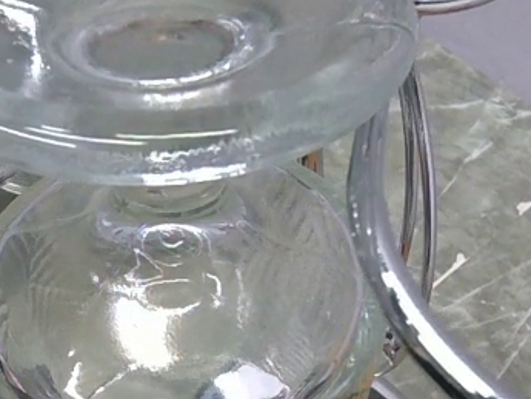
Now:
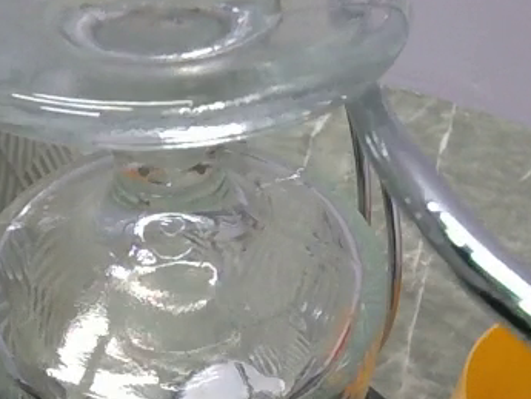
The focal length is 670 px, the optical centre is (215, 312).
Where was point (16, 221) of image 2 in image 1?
moved
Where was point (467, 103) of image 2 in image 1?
out of view
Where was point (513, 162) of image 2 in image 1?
out of view
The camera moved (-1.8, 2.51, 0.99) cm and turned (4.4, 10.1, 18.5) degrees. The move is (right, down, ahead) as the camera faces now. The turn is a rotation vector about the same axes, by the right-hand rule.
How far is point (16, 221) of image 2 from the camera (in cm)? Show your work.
In image 1: it moved, so can't triangulate
Depth by eye ≈ 10.3 cm
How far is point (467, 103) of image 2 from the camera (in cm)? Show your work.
In image 1: out of view, so can't triangulate
Depth by eye ≈ 55.7 cm
